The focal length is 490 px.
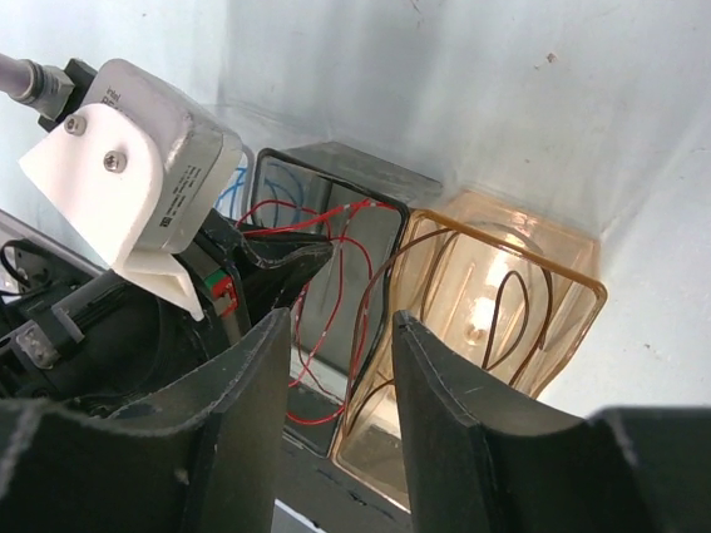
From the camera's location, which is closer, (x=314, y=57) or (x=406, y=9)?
(x=406, y=9)

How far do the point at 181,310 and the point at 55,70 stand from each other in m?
0.089

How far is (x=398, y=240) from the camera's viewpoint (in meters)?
0.212

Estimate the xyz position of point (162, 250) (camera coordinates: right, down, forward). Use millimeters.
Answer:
(-62, -5, 155)

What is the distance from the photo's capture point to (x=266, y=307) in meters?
0.244

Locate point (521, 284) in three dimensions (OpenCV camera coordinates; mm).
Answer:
(87, 9, 260)

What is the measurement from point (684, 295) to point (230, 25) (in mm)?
283

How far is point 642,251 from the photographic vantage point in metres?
0.230

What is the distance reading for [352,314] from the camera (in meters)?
0.317

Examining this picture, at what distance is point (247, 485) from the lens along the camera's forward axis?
8.3cm

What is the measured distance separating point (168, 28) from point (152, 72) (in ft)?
0.108

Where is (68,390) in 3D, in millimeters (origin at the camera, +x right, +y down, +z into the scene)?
(-104, 45, 174)

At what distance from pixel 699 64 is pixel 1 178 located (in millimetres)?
546

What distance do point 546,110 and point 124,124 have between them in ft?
0.607

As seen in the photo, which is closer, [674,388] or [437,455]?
[437,455]

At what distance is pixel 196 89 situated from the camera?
31.7 centimetres

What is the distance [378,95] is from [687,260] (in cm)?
16.9

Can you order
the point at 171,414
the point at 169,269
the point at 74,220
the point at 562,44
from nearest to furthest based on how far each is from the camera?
the point at 171,414 < the point at 74,220 < the point at 169,269 < the point at 562,44

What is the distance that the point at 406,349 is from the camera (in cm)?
11.2

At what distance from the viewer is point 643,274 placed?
0.762ft

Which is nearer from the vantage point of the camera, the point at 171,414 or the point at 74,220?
the point at 171,414

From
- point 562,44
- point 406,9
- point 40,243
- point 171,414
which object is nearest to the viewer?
point 171,414

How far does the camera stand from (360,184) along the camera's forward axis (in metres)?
0.216
